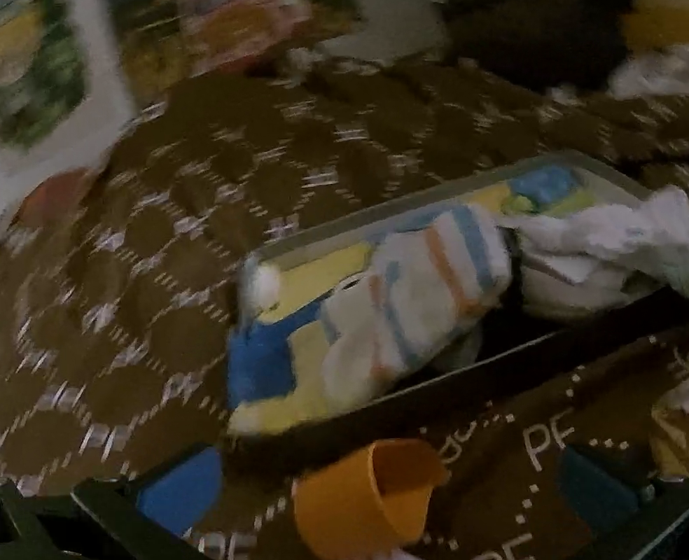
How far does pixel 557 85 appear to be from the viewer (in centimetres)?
74.3

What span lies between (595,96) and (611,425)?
57.2 centimetres

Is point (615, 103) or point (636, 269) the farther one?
point (615, 103)

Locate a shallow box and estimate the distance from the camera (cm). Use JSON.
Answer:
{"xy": [594, 173], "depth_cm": 47.5}

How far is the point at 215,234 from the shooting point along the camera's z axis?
0.533 m

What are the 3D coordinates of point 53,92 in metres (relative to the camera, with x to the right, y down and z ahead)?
(-0.632, -0.413, 0.956)

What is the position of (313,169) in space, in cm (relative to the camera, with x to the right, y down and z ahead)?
(-3.6, -12.4, 58.0)

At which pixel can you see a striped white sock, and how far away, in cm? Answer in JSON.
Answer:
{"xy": [419, 294], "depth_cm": 32.5}

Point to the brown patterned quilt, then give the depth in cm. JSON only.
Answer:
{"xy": [139, 273], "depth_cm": 49.2}

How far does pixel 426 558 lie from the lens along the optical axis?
0.223m

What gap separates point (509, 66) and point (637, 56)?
0.212 meters

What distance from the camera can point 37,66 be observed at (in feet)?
3.042

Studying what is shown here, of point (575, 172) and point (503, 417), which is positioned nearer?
point (503, 417)

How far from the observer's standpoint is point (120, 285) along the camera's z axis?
483 mm

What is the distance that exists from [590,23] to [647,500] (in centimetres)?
78.5

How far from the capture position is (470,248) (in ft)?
1.009

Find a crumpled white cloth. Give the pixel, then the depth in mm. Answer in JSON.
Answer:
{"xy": [629, 252], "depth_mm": 308}

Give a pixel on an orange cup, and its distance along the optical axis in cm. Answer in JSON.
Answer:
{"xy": [363, 504], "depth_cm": 19.5}

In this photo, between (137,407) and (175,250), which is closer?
(137,407)

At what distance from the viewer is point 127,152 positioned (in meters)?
0.687

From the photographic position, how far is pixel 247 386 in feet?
1.143

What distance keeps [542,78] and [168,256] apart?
621mm
